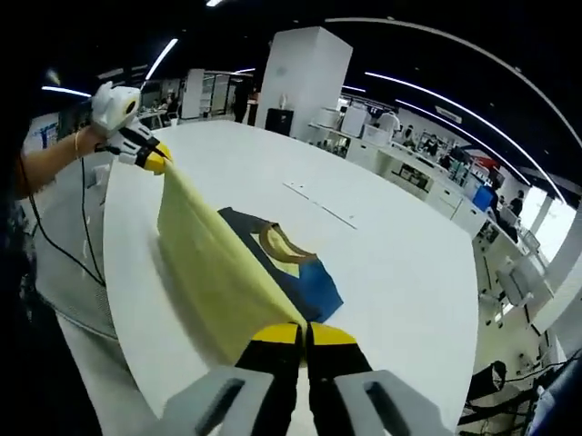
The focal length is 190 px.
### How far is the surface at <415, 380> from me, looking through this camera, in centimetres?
20.0 centimetres

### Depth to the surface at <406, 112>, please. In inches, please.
186.4 inches

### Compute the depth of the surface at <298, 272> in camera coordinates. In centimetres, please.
33.8 centimetres

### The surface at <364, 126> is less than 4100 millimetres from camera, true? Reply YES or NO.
YES

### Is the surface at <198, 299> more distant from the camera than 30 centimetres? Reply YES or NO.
NO

